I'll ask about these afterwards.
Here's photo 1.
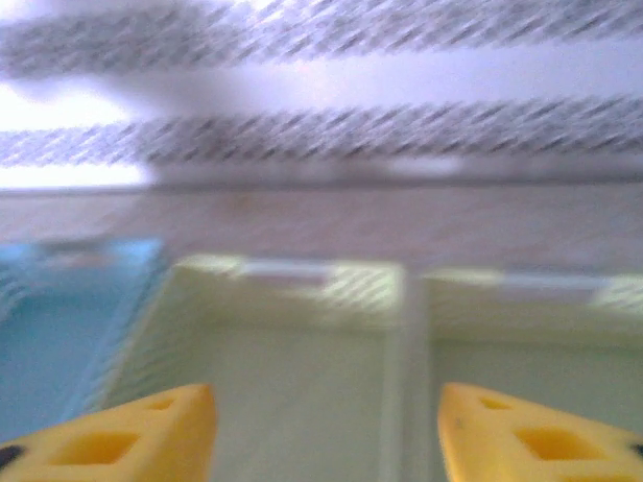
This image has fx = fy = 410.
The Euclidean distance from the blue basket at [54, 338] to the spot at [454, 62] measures 52.1 cm.
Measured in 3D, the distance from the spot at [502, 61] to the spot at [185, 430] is 48.2 cm.
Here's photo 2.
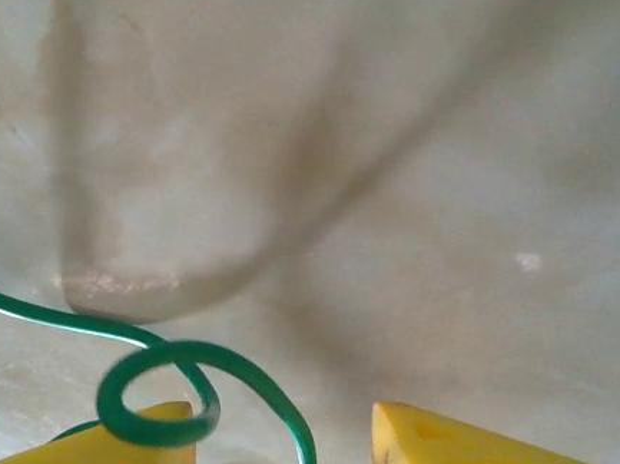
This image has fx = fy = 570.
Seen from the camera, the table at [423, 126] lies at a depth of 8.8 cm.
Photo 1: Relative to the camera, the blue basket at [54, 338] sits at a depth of 43.0 cm.
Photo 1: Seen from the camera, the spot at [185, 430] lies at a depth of 7.6 cm.
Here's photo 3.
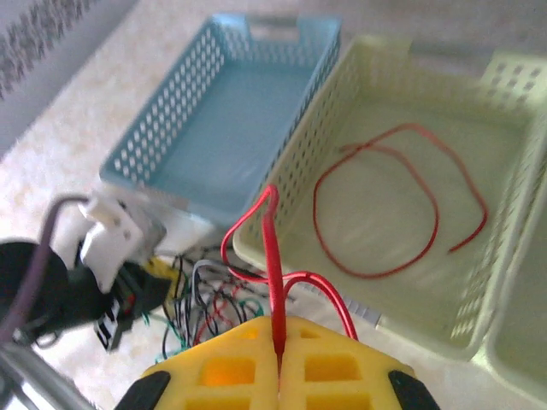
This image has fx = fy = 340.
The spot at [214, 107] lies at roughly 51.5 cm from the camera.
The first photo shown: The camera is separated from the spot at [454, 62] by 44.7 cm.
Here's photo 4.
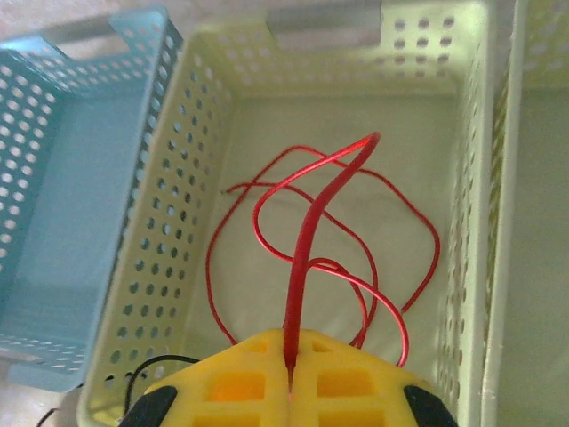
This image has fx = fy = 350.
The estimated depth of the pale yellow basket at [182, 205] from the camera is 27.2 cm.
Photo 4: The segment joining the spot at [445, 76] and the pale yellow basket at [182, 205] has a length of 22.6 cm.
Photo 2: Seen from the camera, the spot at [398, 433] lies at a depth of 8.0 cm.
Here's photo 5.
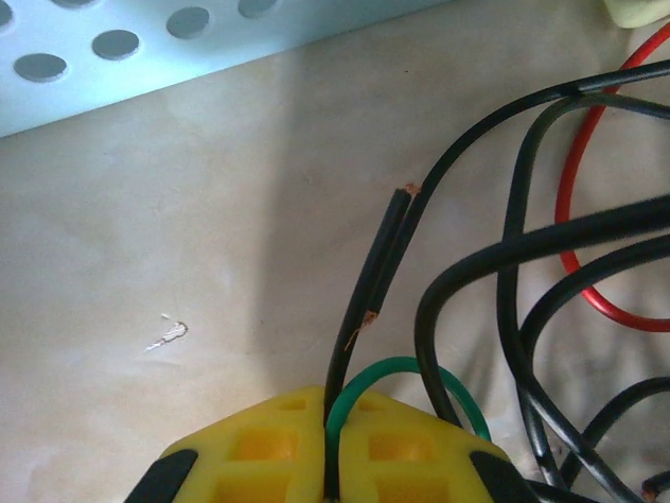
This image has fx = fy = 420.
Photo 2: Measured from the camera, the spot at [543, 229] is 9.2 cm away.
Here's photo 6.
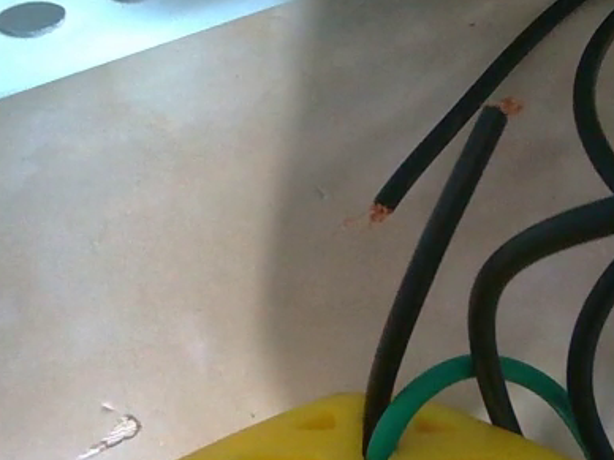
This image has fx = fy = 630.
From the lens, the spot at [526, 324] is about 9.6 cm away.
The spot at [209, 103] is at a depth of 10.6 cm.
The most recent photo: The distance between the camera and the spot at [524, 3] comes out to 10.4 cm.
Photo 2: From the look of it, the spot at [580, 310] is 9.7 cm from the camera.
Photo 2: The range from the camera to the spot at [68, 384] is 11.3 cm.
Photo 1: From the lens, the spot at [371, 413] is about 33.0 cm away.
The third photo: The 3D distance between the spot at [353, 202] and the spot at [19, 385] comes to 44.8 cm.
